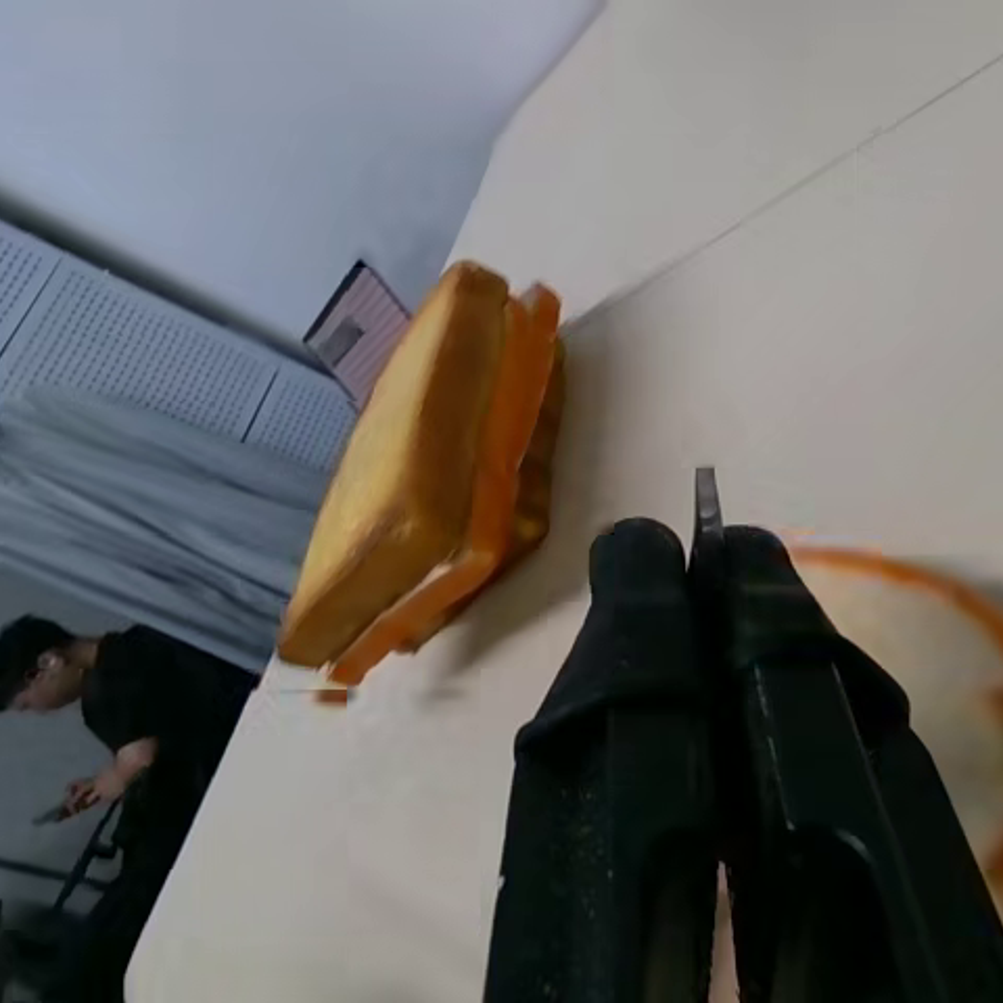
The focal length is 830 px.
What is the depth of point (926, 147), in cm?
19.9
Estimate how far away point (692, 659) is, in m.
0.067
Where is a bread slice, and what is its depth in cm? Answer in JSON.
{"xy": [393, 512], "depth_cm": 23.0}
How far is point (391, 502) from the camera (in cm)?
23.0
